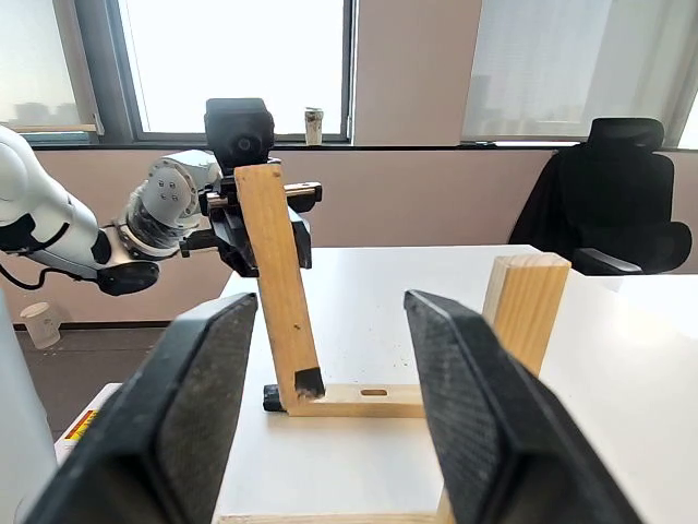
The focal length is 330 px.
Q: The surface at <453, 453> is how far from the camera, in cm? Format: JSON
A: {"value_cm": 7.2}
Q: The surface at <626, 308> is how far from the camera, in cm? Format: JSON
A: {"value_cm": 58.7}
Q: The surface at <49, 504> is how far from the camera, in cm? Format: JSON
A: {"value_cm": 4.5}
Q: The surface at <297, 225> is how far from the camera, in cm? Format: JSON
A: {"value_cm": 19.8}
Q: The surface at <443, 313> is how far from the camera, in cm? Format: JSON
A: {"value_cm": 7.9}
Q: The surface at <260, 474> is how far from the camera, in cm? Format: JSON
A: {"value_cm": 31.6}
